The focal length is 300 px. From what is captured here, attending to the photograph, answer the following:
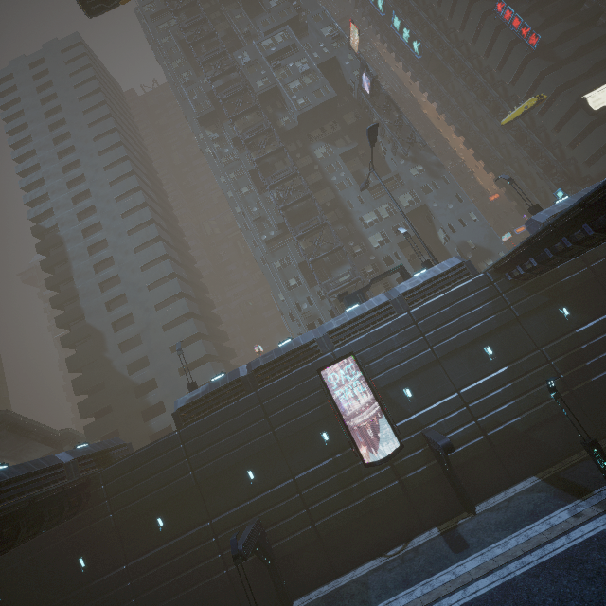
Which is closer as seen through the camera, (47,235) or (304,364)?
(304,364)

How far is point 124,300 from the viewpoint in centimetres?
4022

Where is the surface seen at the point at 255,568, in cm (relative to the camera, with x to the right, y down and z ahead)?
(-291, 1618, 1845)

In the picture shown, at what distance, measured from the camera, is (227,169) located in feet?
140

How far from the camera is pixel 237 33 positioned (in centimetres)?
4816

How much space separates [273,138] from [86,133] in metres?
30.3

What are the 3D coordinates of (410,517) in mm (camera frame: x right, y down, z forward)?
(6512, 12995, 18359)

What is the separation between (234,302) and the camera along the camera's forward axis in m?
72.4

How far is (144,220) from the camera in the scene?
1658 inches

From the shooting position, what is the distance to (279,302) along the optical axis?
40.3 m

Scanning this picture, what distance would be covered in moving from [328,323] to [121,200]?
3840 cm

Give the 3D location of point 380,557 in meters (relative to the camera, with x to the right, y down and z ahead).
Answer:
(4.56, 15.02, 17.91)

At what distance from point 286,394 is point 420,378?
9071 millimetres

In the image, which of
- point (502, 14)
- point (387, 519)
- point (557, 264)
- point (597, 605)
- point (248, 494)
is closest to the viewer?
point (597, 605)

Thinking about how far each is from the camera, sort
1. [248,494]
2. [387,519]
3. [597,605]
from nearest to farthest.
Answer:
[597,605], [387,519], [248,494]

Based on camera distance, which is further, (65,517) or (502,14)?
(502,14)

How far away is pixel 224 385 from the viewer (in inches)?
851

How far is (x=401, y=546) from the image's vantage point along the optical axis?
58.5 ft

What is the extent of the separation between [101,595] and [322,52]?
59808 millimetres

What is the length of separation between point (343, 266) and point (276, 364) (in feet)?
58.7

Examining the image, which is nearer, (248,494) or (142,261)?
(248,494)

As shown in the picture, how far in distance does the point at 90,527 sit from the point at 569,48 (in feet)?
227

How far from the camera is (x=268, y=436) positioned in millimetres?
20156
